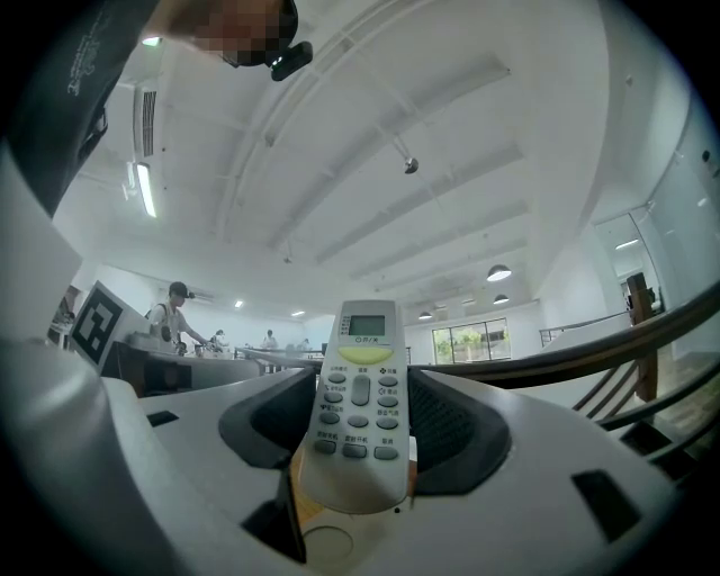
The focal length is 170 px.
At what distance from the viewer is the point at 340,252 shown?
15.880 ft

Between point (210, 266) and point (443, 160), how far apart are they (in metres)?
5.862

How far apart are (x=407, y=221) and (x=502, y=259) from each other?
137.16 inches

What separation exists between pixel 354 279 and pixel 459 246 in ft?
12.056

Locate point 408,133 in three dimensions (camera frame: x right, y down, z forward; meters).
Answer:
(0.674, -2.165, 1.876)

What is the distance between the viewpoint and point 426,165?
2466 mm

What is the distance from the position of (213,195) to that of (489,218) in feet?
19.755

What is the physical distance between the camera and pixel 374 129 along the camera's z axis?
6.260 feet

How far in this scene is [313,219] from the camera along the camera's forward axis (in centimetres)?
368.2

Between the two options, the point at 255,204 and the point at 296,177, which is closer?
the point at 296,177

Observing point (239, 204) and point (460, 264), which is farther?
point (460, 264)

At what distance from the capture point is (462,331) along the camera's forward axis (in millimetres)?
6128

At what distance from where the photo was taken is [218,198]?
2.522 metres

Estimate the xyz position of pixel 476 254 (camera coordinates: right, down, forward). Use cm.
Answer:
(356.6, -98.4, 464.5)

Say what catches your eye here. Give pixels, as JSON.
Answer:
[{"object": "white remote control", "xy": [358, 399]}]

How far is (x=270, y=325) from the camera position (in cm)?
583.0

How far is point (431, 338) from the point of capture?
261.09 inches

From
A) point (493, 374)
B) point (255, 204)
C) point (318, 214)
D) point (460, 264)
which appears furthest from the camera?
point (460, 264)
